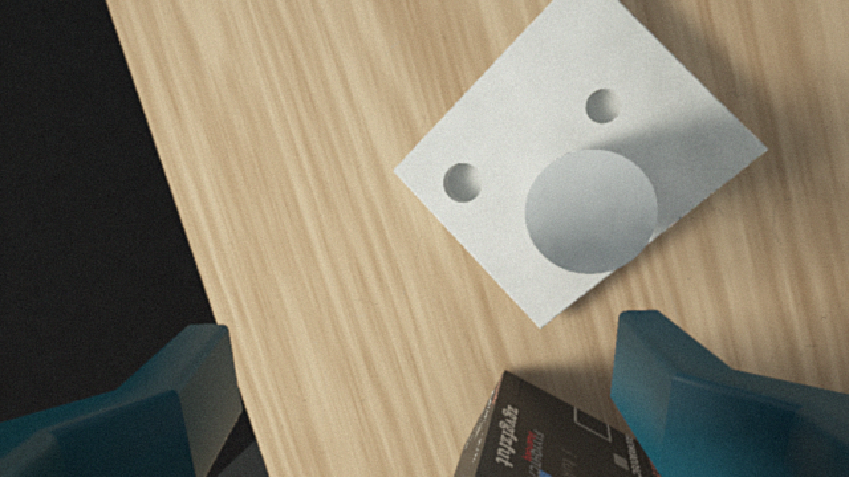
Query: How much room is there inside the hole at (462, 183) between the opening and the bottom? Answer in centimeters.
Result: 0.8
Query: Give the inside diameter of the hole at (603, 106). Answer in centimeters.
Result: 1.1
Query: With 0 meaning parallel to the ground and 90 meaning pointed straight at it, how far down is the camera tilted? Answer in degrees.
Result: 71
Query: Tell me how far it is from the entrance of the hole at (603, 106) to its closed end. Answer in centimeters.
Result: 0.6
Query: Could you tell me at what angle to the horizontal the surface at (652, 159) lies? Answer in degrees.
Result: 0
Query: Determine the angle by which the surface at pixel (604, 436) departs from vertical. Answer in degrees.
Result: 0
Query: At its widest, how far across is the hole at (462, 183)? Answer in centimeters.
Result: 1.4
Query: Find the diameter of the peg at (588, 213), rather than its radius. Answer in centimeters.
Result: 3.2
